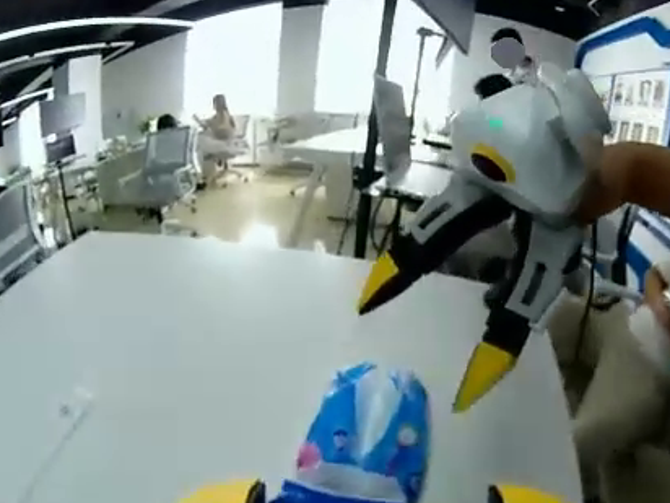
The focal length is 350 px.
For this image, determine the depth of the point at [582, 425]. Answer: 55.4 centimeters.
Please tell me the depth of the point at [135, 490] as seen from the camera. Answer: 23.0 centimeters.
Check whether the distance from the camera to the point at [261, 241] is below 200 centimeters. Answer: No.
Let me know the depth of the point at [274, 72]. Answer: 405.8 centimeters.
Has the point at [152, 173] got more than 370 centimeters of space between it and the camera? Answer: No.
